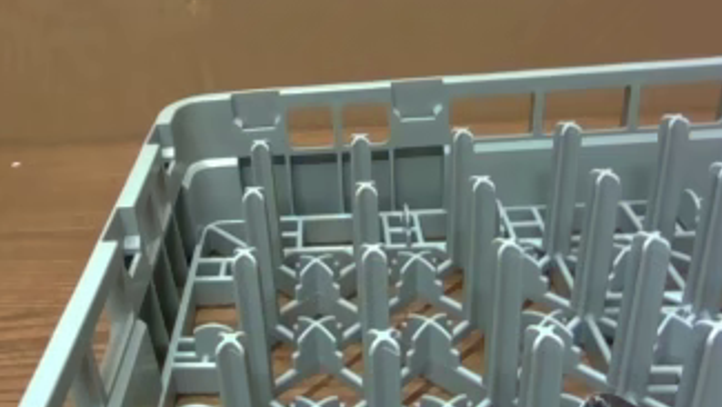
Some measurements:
Query: The point at <354, 152> is how far from the camera (cm)? Return JSON.
Result: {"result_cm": 43.9}
Query: The point at <241, 305> is how far from the camera (cm)? Return JSON.
Result: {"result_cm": 32.0}
Query: The point at <65, 267> is how far from the camera (cm)? Return JSON.
Result: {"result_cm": 45.6}
Query: The point at <92, 390> is how far from the camera (cm)? Return JSON.
Result: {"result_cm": 25.5}
Query: The point at <649, 210> is how far from the camera (cm)? Return JSON.
Result: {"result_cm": 44.3}
Query: The point at <332, 394> is how far from the camera (cm)? Return JSON.
Result: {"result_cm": 35.8}
Query: Along the viewing direction, how far away is the point at <292, 123> (cm)? Return JSON.
Result: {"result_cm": 48.0}
Query: how far is the point at <649, 210> from the point at <292, 123> in real life
In cm, please. Return JSON.
Result: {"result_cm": 21.7}
